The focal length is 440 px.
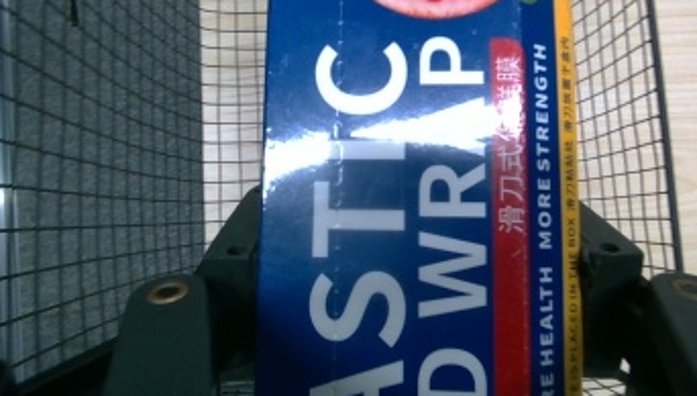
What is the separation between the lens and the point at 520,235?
0.057 m

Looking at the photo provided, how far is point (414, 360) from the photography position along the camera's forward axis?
0.186 ft

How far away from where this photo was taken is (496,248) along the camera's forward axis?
0.186 ft

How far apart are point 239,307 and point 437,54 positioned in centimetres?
4.7

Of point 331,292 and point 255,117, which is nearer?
point 331,292

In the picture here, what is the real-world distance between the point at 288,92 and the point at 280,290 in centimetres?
2.6

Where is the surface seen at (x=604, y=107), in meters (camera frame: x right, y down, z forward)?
(0.195, -0.069, 0.327)

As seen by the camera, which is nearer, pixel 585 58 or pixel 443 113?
pixel 443 113

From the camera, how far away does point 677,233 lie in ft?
0.669

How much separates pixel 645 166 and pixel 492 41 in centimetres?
33.8

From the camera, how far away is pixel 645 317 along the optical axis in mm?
62

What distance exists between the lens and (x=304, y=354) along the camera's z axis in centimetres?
5.8

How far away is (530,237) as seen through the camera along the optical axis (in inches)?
2.23

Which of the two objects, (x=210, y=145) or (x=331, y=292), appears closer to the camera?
(x=331, y=292)

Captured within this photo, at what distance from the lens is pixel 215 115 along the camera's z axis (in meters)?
0.334

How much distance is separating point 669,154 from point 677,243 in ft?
0.141

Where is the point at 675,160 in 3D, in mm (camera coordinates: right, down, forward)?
(248, -29, 325)
